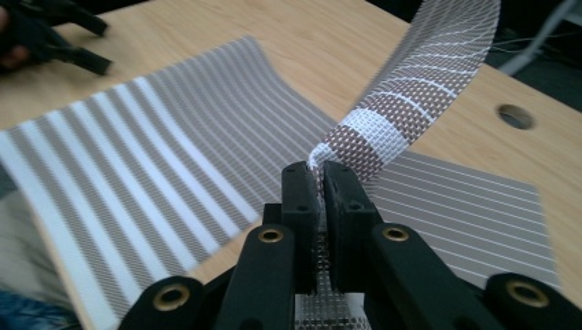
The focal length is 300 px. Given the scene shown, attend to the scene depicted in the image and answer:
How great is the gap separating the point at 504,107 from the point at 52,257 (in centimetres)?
54.3

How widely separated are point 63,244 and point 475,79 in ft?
1.794

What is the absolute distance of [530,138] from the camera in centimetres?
37.8

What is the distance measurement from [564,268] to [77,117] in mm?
497

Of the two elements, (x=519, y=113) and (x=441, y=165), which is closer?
(x=441, y=165)

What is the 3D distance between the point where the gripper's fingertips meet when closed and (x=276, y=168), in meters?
0.208

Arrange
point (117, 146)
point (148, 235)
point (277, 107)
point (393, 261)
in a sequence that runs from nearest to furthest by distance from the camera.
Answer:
point (393, 261), point (148, 235), point (117, 146), point (277, 107)

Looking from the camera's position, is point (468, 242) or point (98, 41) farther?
point (98, 41)

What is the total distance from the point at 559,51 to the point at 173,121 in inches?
90.25

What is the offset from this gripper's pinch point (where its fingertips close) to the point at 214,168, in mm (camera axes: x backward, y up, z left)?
(-201, 3, 88)

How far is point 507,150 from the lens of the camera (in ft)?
1.186

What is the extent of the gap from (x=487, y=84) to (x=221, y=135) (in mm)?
394

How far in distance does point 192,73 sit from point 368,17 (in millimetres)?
348

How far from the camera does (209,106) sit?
1.176 ft

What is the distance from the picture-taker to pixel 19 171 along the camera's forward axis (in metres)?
0.271

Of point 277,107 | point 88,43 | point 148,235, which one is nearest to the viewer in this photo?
point 148,235

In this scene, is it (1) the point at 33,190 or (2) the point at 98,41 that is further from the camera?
(2) the point at 98,41

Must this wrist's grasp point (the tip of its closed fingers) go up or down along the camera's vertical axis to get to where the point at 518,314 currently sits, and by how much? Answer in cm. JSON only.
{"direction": "down", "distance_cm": 1.9}

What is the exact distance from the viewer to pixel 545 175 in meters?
0.343

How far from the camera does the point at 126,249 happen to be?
0.840 ft

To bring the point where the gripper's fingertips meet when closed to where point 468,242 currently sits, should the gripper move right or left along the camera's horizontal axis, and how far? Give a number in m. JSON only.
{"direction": "right", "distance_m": 0.163}

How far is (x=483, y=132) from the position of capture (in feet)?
1.237

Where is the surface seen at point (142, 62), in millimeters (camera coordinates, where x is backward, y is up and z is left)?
(-416, 143, 208)

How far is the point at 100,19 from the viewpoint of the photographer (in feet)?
1.413

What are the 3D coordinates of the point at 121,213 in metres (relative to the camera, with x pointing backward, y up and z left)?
(-0.274, -0.045, 0.156)

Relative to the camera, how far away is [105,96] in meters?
0.319

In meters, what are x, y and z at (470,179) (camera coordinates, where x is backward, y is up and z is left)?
(-0.331, -0.016, -0.200)
